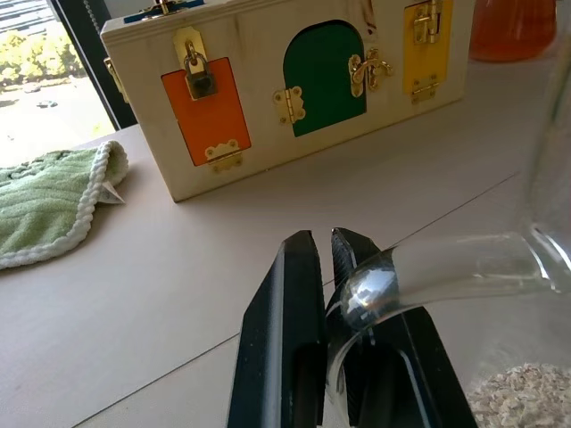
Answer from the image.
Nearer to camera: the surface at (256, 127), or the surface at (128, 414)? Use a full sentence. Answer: Of the surface at (256, 127) and the surface at (128, 414), the camera is closer to the surface at (128, 414).
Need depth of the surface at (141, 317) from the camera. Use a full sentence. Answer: In camera coordinates, the surface at (141, 317) has a depth of 19.8 cm.
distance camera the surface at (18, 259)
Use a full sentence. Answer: From the viewpoint of this photo, the surface at (18, 259) is 25.0 cm away.
